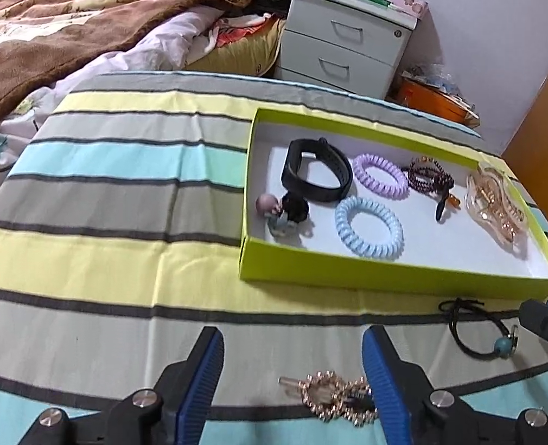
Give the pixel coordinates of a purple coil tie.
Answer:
(381, 176)

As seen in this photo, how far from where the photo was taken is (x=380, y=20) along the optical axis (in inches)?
32.62

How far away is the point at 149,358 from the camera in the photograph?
0.14 metres

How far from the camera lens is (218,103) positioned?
325 mm

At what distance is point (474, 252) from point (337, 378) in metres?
0.17

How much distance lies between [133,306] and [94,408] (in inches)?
2.32

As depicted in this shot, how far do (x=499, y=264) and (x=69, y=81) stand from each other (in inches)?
24.49

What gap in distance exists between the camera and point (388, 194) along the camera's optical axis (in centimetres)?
26.2

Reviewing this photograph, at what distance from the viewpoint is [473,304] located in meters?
0.21

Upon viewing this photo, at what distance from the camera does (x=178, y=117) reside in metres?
0.29

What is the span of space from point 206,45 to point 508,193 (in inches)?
30.52

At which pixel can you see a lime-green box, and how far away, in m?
(383, 277), 0.185 m

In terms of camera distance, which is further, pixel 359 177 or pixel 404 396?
pixel 359 177

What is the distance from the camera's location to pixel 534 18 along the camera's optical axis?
0.87 m

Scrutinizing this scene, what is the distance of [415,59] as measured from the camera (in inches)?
47.84

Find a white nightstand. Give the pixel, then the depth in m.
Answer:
[345, 38], 0.907 m

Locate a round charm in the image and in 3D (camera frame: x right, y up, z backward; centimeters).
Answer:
[486,328], at (15.2, -7.3, -19.4)

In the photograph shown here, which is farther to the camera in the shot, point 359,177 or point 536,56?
point 536,56

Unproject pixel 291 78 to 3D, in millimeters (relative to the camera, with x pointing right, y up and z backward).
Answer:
(55, 492, -1065)

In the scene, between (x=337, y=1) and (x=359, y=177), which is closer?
(x=359, y=177)

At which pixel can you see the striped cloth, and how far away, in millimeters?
(107, 255), 180 millimeters

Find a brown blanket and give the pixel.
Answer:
(25, 38)

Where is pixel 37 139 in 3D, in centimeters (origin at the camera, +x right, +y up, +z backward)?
(-21.6, 8.0, -24.3)
